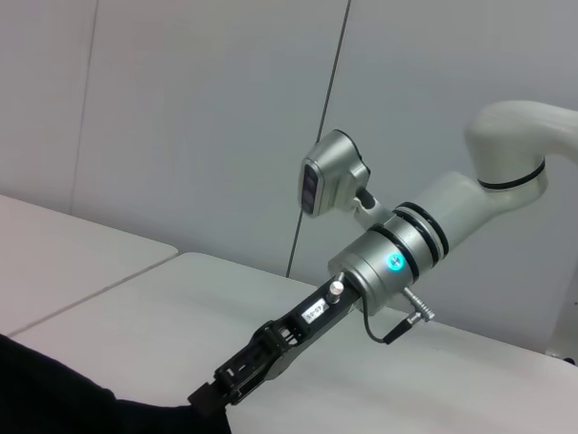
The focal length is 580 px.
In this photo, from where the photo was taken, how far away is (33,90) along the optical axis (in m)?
0.933

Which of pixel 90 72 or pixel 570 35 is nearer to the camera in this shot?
pixel 570 35

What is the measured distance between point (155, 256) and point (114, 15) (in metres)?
0.370

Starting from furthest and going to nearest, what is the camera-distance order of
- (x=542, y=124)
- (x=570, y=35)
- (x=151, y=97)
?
(x=151, y=97) > (x=570, y=35) > (x=542, y=124)

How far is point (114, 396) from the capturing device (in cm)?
45.0

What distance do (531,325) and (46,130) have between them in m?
0.796

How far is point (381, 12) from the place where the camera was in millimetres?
815

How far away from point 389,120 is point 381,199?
0.377 feet

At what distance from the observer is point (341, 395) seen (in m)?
0.565

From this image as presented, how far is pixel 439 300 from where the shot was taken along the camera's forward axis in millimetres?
859

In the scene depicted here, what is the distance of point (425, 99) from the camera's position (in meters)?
0.823

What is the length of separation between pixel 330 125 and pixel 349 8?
6.37 inches

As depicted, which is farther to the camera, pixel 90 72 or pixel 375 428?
pixel 90 72

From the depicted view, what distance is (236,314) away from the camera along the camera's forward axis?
0.701 metres

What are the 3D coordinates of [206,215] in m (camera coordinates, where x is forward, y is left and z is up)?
(0.918, 0.131, 0.003)

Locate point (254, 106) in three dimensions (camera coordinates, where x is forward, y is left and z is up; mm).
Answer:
(873, 52, 165)

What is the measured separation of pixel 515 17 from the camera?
78.3 cm

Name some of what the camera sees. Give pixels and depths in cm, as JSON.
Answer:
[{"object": "small white sticker", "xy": [315, 310], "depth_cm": 43.9}]
